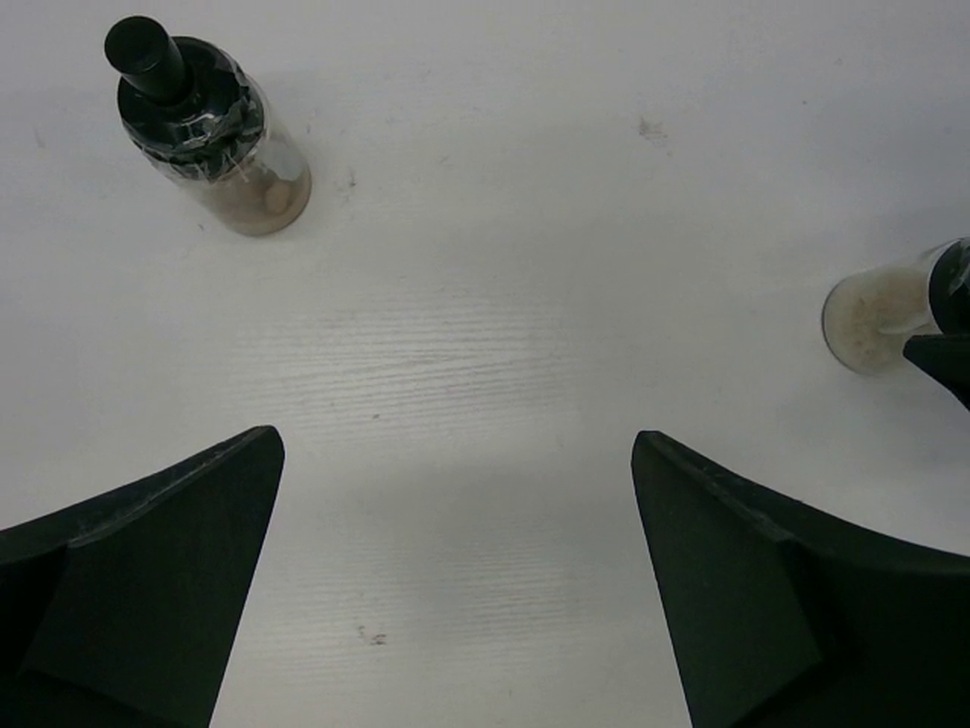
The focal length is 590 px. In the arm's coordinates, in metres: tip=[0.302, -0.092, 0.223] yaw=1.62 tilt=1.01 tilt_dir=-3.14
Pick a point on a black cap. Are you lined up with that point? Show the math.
Black cap: at (143, 53)
Where the gripper would land if lowered vertically: (445, 445)
Gap right in the image: about -0.119 m
Gap up in the image: about 0.147 m
Image right, in the arm's axes = (cos(yaw), sin(yaw)) = (cos(1.62), sin(1.62)) = (-0.049, 0.999)
Image up, in the arm's axes = (-sin(yaw), cos(yaw)) = (-0.999, -0.049)
Move = gap right * image right + gap up * image up = -0.119 * (-0.049, 0.999) + 0.147 * (-0.999, -0.049) = (-0.141, -0.126) m
Goal = tip + move = (0.302, -0.092) + (-0.141, -0.126) = (0.161, -0.218) m
Length of the move = sqrt((-0.141)^2 + (-0.126)^2) = 0.189 m
Lined up (within 0.02 m)? 0.189 >= 0.02, so no
